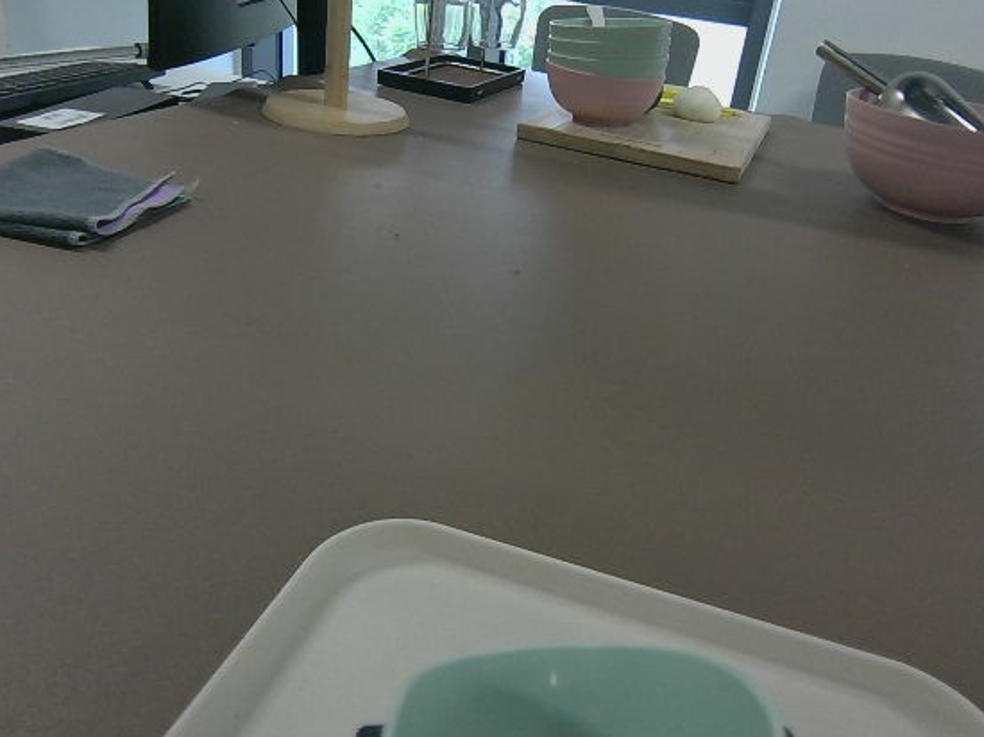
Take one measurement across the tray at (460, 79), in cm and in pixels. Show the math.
Physical span ≈ 16.9 cm
Opposite edges: (386, 67), (511, 87)
Span in the image = √((511 - 386)² + (87 - 67)²) = 127 px
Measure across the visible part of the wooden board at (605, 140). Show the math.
Physical span ≈ 26.1 cm
Opposite edges: (519, 137), (757, 147)
Span in the image = √((757 - 519)² + (147 - 137)²) = 238 px
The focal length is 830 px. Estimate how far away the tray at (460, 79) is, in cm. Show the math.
Depth = focal length · physical span / span in the image = 830 · 16.9 / 127 = 110.4 cm
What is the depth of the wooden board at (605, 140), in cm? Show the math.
Depth = focal length · physical span / span in the image = 830 · 26.1 / 238 = 91.0 cm
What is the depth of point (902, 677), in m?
0.258
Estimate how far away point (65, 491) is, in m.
0.305
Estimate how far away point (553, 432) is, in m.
0.380
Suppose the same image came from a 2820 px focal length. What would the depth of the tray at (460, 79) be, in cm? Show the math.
Depth = focal length · physical span / span in the image = 2820 · 16.9 / 127 = 375.3 cm
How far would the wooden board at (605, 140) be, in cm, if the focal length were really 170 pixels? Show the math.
Depth = focal length · physical span / span in the image = 170 · 26.1 / 238 = 18.6 cm
